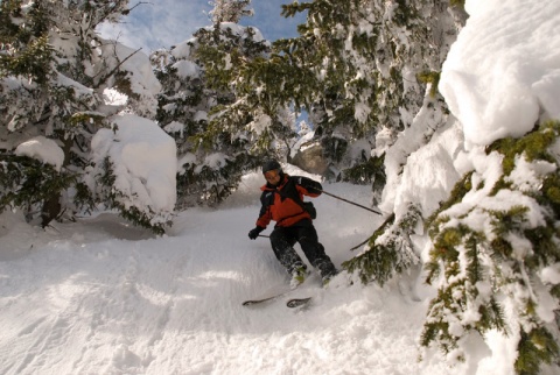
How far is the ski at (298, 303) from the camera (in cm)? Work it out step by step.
Edge pixels: (286, 303), (311, 300)
True size ~ 34.1 cm
Size in the image = sqrt((311 - 286)**2 + (303 - 300)**2) = 25 px
Focal length ~ 360 px
Distance from the camera = focal length * true size / size in the image = 360 * 34.1 / 25 = 491.0 cm
